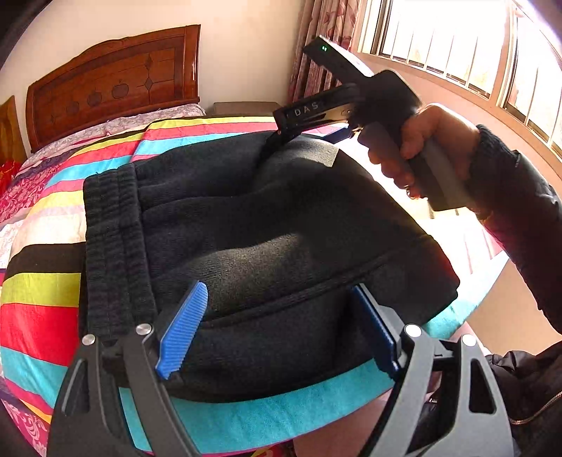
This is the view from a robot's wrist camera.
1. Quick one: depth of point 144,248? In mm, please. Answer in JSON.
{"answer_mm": 128}
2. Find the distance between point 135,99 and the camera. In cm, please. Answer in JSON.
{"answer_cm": 103.6}
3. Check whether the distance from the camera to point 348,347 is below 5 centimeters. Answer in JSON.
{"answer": false}
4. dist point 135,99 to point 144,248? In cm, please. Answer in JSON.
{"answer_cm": 158.1}
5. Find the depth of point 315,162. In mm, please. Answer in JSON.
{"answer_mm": 174}
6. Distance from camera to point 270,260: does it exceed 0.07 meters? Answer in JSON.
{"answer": true}
